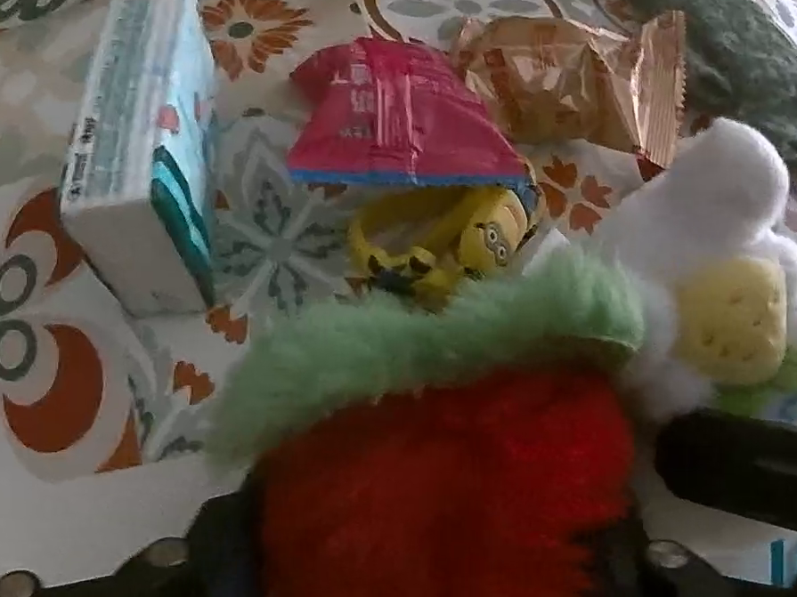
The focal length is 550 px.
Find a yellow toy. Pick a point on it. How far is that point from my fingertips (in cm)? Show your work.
Where the fingertips would meet: at (414, 455), depth ≈ 13.1 cm
Yellow toy: at (449, 241), depth ≈ 13.0 cm
Ahead = object depth - fingertip depth = 13.0 - 13.1 = -0.1 cm
Right of the fingertips ≈ 0.8 cm
Down from the fingertips ≈ -5.2 cm
Distance = √(ahead² + right² + down²) = √((-0.1)² + 0.8² + (-5.2)²) = 5.3 cm
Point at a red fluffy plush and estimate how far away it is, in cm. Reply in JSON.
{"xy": [440, 508], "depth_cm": 8.0}
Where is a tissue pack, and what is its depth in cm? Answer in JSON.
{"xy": [146, 161], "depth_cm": 9.2}
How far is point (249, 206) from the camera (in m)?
0.151
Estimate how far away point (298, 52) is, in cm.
17.7
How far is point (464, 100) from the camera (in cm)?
13.5
